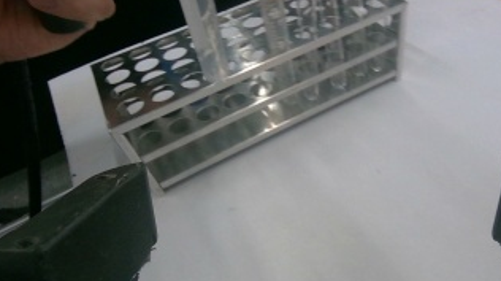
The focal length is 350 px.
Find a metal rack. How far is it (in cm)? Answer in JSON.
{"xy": [184, 119], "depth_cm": 26.5}
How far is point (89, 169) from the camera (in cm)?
30.9
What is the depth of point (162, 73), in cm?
25.4
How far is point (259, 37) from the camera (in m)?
0.270
